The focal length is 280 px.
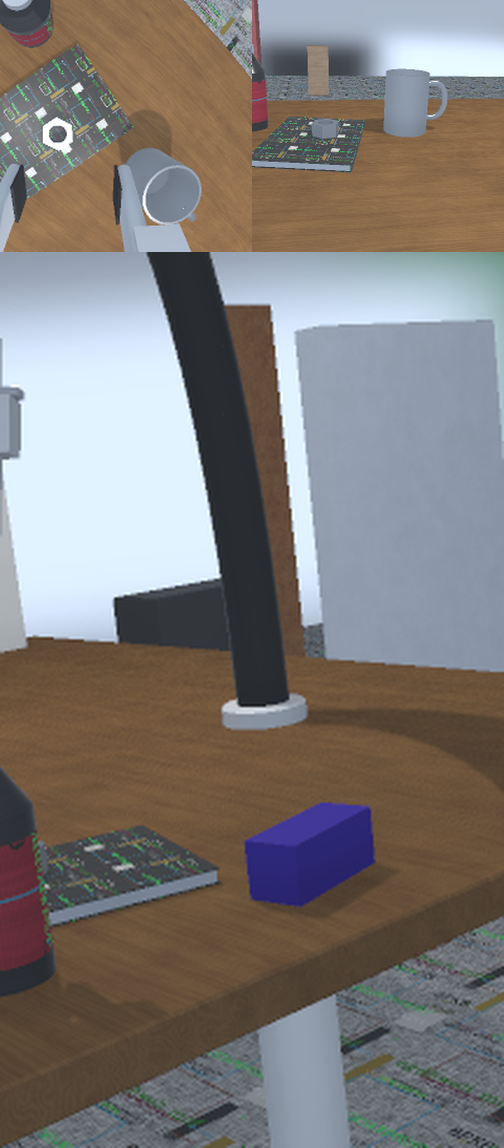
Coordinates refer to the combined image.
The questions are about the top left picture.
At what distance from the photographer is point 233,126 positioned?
0.448 metres

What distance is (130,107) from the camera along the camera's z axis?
40.4 centimetres

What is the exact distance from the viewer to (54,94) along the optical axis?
0.367 m

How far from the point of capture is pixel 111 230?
0.421 m

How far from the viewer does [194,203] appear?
332 mm

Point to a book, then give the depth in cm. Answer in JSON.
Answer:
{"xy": [36, 106], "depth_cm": 36.3}

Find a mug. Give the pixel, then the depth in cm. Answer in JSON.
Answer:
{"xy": [167, 189], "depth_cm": 41.0}

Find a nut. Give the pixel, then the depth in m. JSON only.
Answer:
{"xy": [57, 144], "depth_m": 0.355}

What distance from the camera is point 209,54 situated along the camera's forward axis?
42.4 cm

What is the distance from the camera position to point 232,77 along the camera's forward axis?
438 millimetres

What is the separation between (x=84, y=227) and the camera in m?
0.410

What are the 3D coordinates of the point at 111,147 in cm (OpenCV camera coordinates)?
(-2.1, 3.2, 40.4)

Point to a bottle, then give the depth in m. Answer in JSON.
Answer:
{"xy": [25, 12], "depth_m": 0.243}
